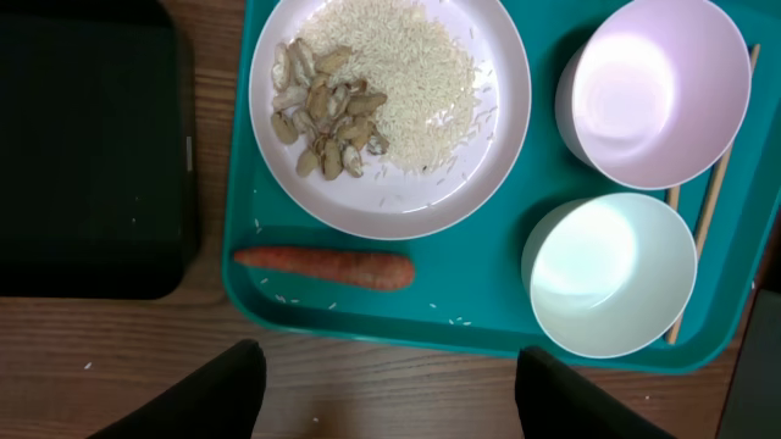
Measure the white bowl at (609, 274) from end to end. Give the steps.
Actual size ≈ 11.6 cm
Opposite edges: (595, 198), (628, 354)
Size in the image = √((628 - 595)² + (354 - 198)²) = 159 px
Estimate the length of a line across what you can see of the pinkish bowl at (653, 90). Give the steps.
Actual size ≈ 11.4 cm
Opposite edges: (593, 34), (725, 149)
Size in the image = √((725 - 593)² + (149 - 34)²) = 175 px
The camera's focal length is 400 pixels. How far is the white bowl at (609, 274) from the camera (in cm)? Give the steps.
Depth = focal length · actual size / size in the image = 400 · 11.6 / 159 = 29.2 cm
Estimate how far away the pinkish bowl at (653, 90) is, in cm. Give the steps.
Depth = focal length · actual size / size in the image = 400 · 11.4 / 175 = 26.1 cm
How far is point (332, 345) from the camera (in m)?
0.316
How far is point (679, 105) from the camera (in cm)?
28.4
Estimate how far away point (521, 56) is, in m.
0.258
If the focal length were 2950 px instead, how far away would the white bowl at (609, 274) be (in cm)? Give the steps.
Depth = focal length · actual size / size in the image = 2950 · 11.6 / 159 = 215.2 cm
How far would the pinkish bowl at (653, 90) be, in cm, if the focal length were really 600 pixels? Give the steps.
Depth = focal length · actual size / size in the image = 600 · 11.4 / 175 = 39.1 cm
